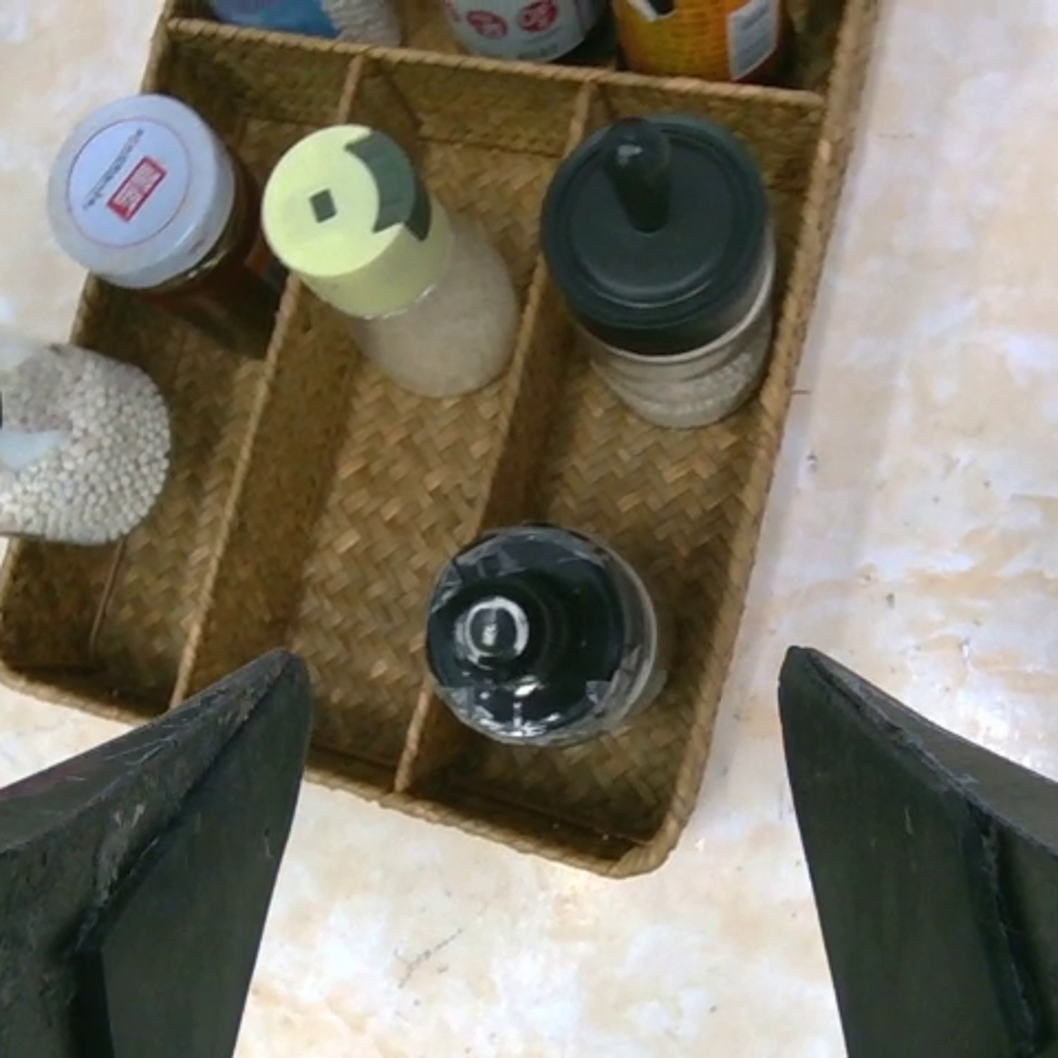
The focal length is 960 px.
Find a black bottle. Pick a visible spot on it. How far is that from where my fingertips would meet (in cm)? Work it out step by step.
Where the fingertips would meet: at (544, 667), depth ≈ 14.9 cm
Black bottle: at (543, 629), depth ≈ 21.6 cm
Forward = object depth − fingertip depth = 21.6 − 14.9 = 6.7 cm
Right of the fingertips ≈ -0.2 cm
Down from the fingertips ≈ 0.1 cm
Straight-line distance = √(forward² + right² + down²) = √(6.7² + (-0.2)² + 0.1²) = 6.7 cm
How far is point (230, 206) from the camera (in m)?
0.31
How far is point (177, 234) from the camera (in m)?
0.30
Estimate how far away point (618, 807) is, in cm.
34.4
